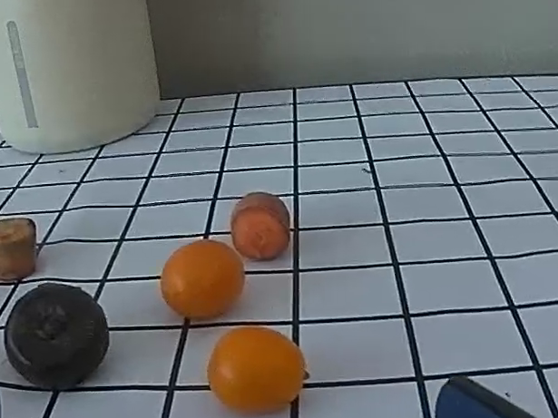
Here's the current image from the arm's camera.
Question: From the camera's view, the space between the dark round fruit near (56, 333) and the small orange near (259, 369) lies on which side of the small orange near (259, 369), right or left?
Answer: Left

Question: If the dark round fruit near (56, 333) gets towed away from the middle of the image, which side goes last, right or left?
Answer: Right

